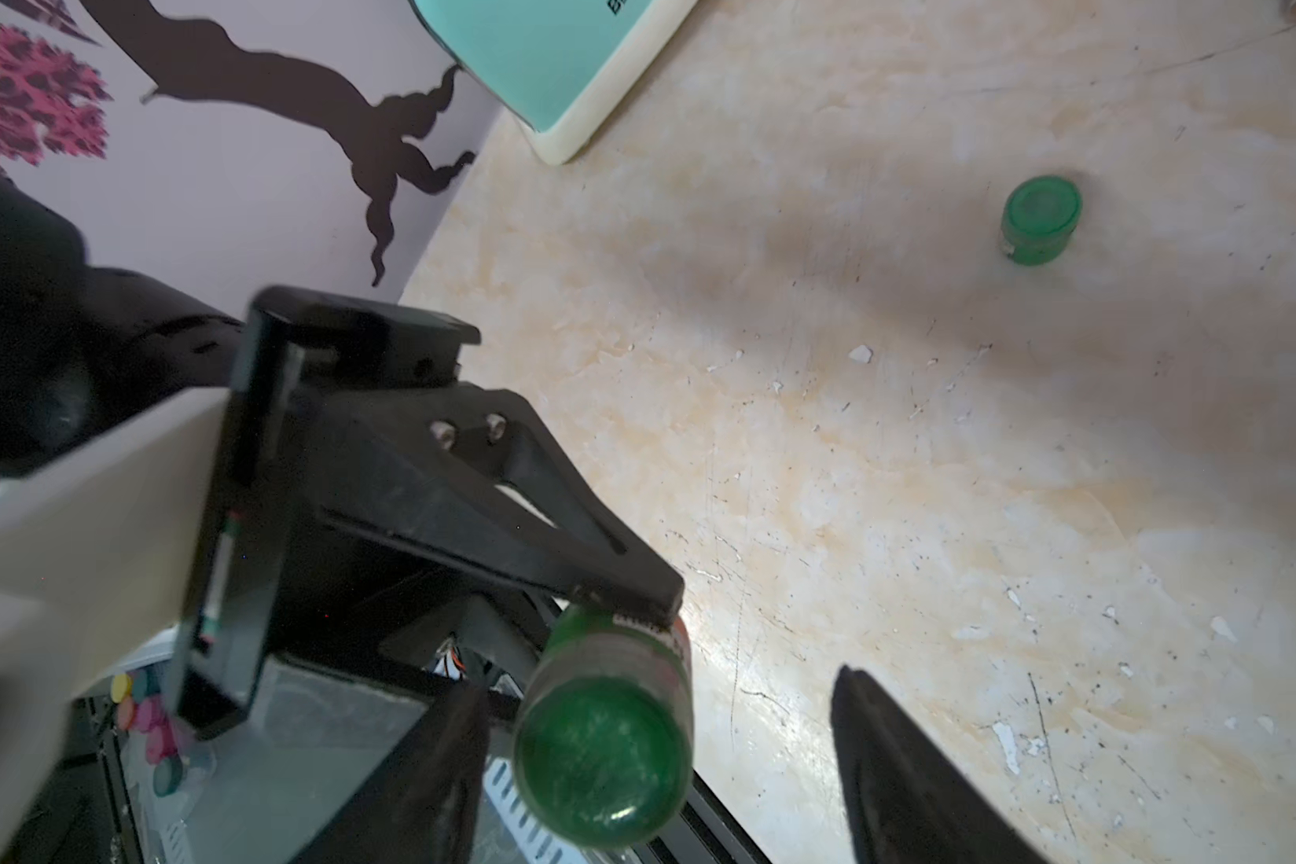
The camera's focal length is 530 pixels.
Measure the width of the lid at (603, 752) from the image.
2.9 cm
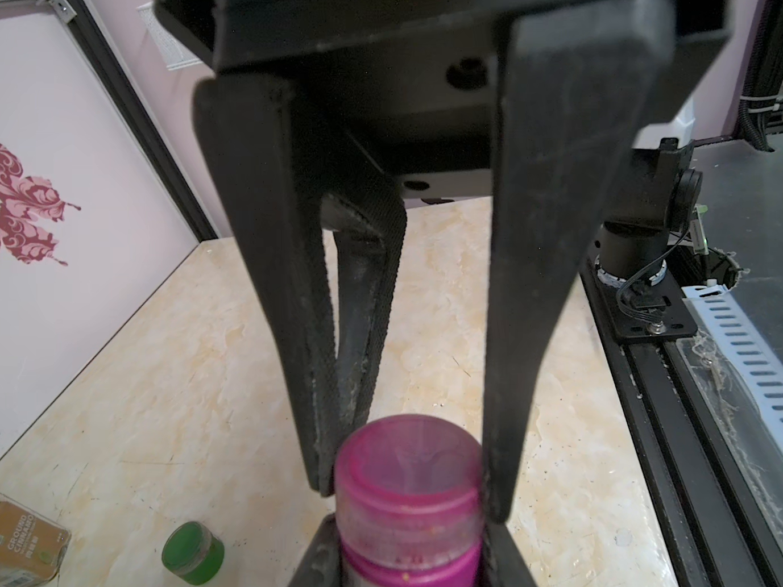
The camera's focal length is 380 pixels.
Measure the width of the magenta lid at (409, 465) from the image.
2.9 cm
